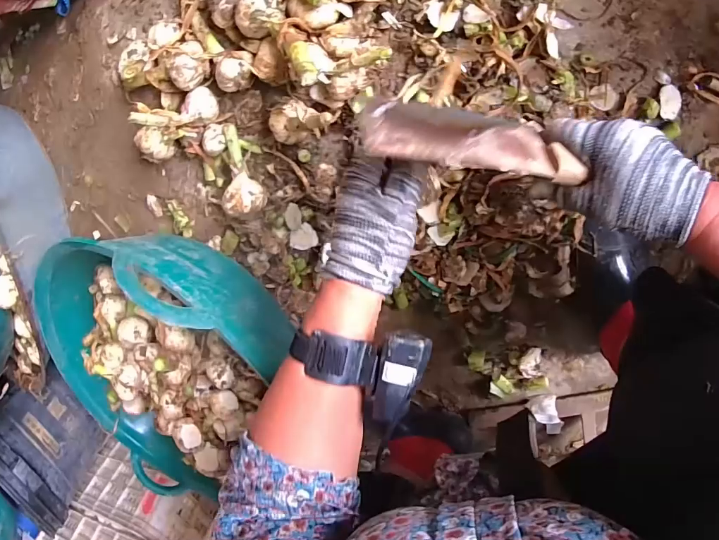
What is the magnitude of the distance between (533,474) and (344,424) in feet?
0.495

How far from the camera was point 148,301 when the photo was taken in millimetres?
384

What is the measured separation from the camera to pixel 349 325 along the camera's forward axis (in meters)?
0.320

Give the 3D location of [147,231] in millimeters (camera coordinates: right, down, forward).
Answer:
(-349, -57, 642)

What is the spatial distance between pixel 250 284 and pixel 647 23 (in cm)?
57.2

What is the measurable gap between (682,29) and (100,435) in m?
1.427

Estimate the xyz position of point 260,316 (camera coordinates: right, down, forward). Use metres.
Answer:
(-0.122, 0.055, 0.516)

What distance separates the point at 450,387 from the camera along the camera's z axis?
0.638 metres

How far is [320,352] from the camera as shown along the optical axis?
309mm

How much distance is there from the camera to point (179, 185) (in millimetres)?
590

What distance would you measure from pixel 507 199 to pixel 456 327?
0.223m

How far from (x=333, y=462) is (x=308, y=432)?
0.033 m

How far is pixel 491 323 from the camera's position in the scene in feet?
1.793

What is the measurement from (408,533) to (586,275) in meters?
0.368

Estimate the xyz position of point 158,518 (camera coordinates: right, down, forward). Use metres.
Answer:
(-0.513, 0.569, 0.823)

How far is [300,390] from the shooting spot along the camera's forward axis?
307mm

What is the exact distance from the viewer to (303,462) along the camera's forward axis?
29.4 cm

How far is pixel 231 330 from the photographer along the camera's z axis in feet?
1.492
